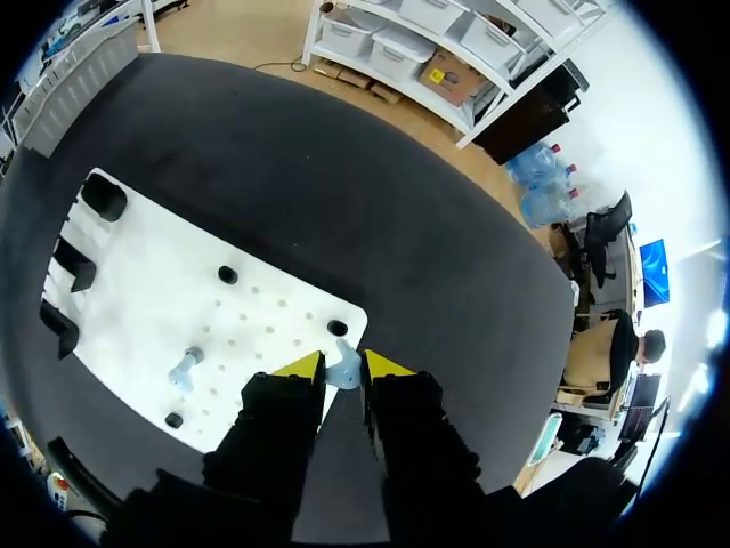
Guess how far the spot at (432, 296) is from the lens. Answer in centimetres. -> About 19.0 centimetres.
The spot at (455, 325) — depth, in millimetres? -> Around 192 millimetres.
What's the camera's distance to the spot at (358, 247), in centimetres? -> Somewhere near 17.9 centimetres.
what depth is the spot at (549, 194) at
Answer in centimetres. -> Roughly 115.2 centimetres.
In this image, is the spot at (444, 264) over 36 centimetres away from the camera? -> No
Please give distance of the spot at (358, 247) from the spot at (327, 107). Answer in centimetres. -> Straight line: 14.4 centimetres.
